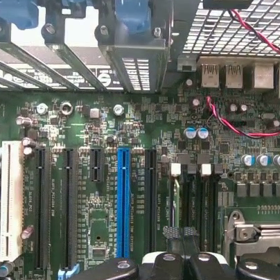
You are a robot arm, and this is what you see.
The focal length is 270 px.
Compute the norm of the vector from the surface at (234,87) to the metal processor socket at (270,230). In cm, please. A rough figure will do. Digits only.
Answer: 12
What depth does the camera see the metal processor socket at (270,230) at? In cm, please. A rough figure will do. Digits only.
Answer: 21
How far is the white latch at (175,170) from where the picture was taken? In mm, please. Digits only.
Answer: 196
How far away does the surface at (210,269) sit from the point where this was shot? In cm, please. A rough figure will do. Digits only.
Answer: 9
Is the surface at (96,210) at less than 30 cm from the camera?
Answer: Yes.
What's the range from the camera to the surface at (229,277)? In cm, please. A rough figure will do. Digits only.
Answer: 8
